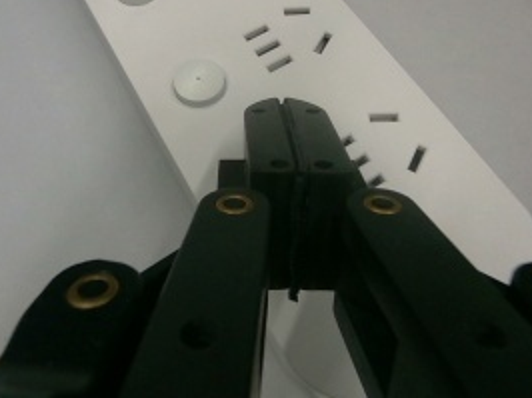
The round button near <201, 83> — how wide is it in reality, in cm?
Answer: 1.4 centimeters
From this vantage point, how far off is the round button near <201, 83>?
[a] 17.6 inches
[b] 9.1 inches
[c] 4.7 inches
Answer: c
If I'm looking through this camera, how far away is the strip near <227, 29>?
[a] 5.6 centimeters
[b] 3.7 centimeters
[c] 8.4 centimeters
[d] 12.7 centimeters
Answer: d
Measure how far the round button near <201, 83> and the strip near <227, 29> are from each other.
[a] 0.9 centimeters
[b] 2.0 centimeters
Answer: b
